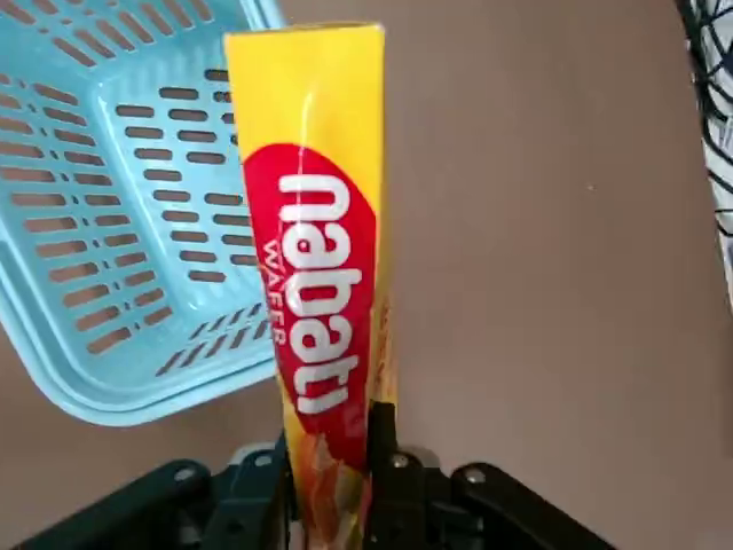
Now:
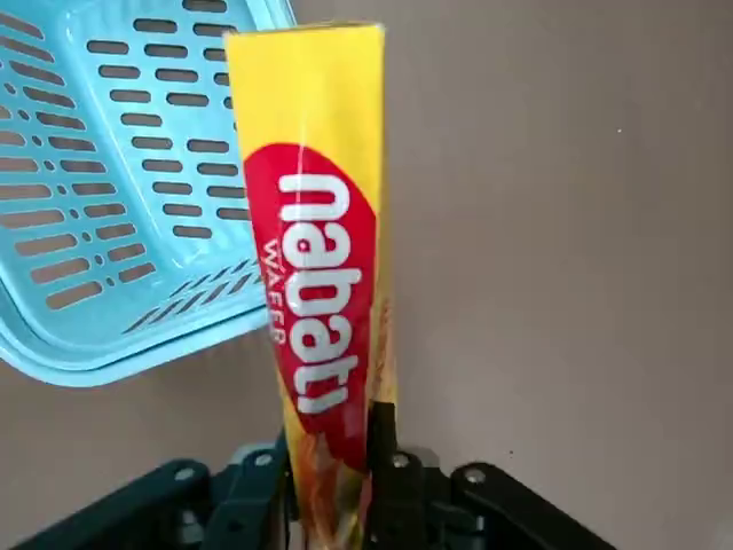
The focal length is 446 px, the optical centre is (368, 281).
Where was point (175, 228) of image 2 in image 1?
[191, 273]
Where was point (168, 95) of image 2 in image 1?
[189, 154]
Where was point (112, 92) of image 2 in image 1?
[137, 150]
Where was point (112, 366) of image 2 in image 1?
[151, 406]
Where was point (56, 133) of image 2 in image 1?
[90, 191]
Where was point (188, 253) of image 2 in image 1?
[203, 297]
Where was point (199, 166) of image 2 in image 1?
[215, 217]
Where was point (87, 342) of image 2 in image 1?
[125, 384]
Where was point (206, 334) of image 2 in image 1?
[237, 376]
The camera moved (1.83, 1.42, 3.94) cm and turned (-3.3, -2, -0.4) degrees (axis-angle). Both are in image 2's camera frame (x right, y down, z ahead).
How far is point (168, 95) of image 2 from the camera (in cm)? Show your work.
In image 1: (189, 154)
Lens distortion: small
With the camera's turn undone = (189, 154) rotated by (3.3, 2, 0.4) degrees = (205, 126)
Disparity in x = 205 - 168 = 37 px
Pixels from centre = 205 - 368 = -163 px
Depth = (focal length · move right - pixels from centre · move ahead) / disparity = (446 · 1.83 - (-163) · 3.94) / 37 = (816.18 - (-642.22)) / 37 = 1458.4 / 37 = 39.4 cm
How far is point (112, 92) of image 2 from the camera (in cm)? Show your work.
In image 1: (137, 150)
Lens distortion: small
With the camera's turn undone = (137, 150) rotated by (3.3, 2, 0.4) degrees = (153, 123)
Disparity in x = 153 - 112 = 41 px
Pixels from centre = 153 - 368 = -215 px
Depth = (focal length · move right - pixels from centre · move ahead) / disparity = (446 · 1.83 - (-215) · 3.94) / 41 = (816.18 - (-847.1)) / 41 = 1663.28 / 41 = 40.6 cm
